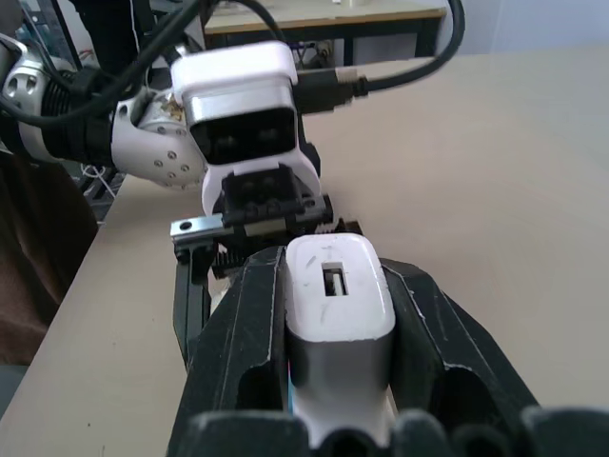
How far away does the point at <233, 57> sit from the point where this was shot?
Answer: 13.9 cm
What distance is the point at <434, 355> from the camera at?
Answer: 6.0 cm
what depth is the point at <225, 223> at
Answer: 17.1 cm
how far away is the point at <285, 52> from the camera in this shot
Answer: 14.3 cm
What's the 3D distance the point at <233, 57> to the point at <316, 201>?
Answer: 7.3 cm
Range to the point at <181, 316>?
Answer: 14.7 cm
